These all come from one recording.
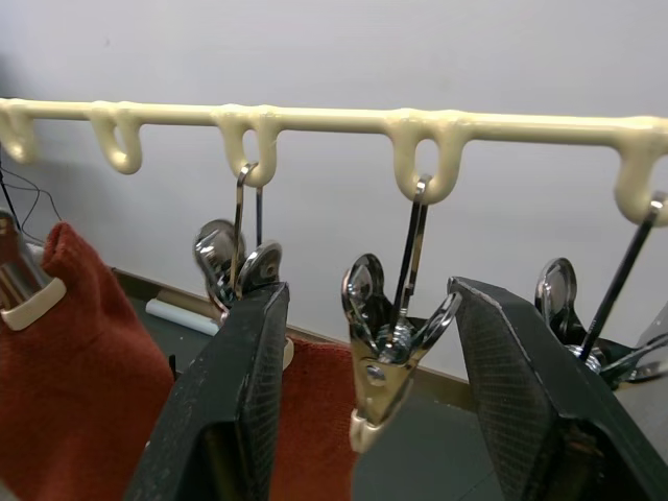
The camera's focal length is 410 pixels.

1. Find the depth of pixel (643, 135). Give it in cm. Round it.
Around 8 cm.
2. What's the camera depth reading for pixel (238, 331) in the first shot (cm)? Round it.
Roughly 7 cm.
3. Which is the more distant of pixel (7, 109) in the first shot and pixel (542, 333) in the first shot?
Farther: pixel (7, 109) in the first shot
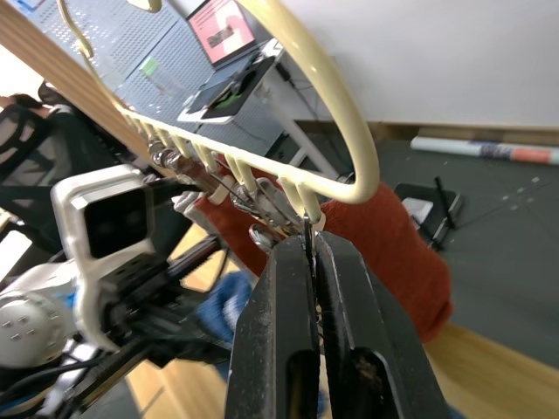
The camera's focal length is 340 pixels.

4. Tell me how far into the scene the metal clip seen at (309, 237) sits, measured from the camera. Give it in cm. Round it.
Looks like 9 cm.
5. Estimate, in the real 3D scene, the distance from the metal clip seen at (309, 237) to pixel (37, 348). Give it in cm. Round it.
About 28 cm.
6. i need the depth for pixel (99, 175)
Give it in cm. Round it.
Its depth is about 20 cm.
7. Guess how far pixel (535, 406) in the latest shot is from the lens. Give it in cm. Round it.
That's 24 cm.
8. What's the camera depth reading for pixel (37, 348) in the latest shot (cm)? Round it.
It's 26 cm away.
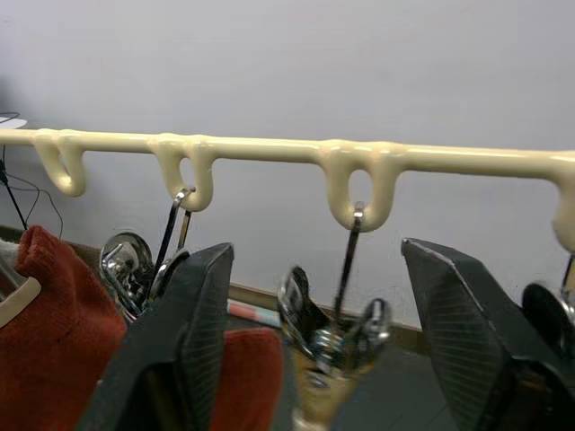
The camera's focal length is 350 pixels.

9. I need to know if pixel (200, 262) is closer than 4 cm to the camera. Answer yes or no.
no
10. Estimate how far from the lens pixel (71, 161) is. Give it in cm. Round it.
About 14 cm.
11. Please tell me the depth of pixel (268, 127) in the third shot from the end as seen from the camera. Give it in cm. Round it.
11 cm, roughly.
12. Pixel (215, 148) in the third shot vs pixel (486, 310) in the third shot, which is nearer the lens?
That's pixel (486, 310) in the third shot.
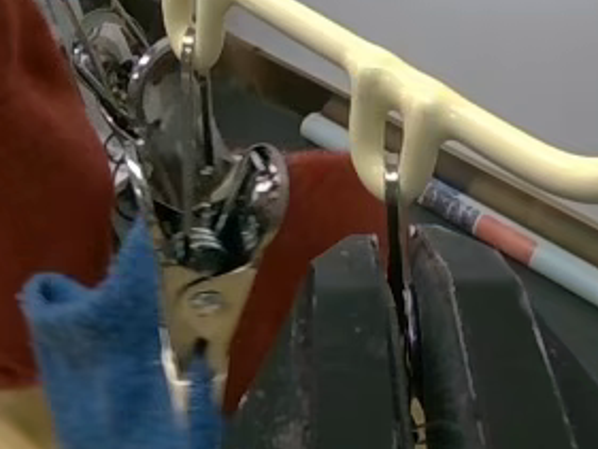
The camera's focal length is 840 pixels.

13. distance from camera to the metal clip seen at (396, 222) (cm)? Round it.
10 cm, roughly.
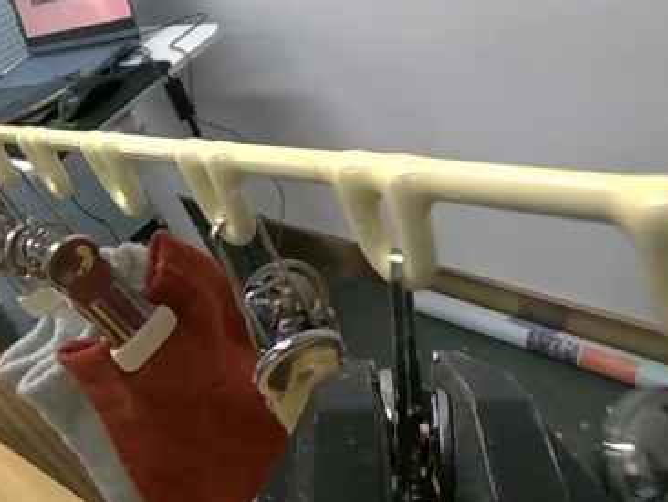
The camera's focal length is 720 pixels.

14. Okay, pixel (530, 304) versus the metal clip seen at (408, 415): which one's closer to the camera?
The metal clip seen at (408, 415).
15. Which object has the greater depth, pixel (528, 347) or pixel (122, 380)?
The more distant is pixel (528, 347).
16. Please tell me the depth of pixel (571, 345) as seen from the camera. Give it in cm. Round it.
The depth is 115 cm.
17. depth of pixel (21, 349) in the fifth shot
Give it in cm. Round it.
Around 24 cm.
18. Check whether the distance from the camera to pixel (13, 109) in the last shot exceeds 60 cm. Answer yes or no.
yes
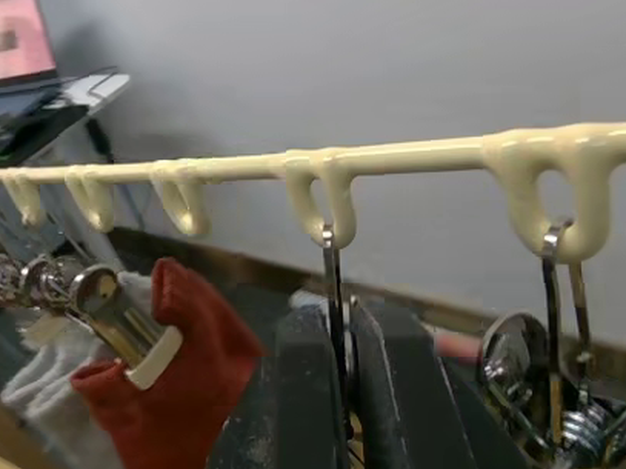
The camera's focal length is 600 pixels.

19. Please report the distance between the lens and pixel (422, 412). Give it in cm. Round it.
Looks like 7 cm.
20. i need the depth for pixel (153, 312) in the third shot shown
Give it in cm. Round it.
Around 7 cm.
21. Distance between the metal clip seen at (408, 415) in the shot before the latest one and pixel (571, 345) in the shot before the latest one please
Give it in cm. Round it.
Straight line: 113 cm.
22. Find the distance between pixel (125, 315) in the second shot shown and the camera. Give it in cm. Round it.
I'd estimate 19 cm.
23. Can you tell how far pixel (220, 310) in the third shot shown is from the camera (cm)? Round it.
About 9 cm from the camera.
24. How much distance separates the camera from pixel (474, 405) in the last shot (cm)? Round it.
Pixel (474, 405) in the last shot sits about 7 cm away.
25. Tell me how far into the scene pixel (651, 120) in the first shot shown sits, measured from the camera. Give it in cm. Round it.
About 8 cm from the camera.
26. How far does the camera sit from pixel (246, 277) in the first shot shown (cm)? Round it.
Close to 11 cm.
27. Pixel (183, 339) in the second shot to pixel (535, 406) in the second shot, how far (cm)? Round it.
About 25 cm.
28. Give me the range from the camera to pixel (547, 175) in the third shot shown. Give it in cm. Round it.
The camera is 10 cm from pixel (547, 175) in the third shot shown.
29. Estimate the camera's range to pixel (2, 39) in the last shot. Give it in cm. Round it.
Approximately 121 cm.
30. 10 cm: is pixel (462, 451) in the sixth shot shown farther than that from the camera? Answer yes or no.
no
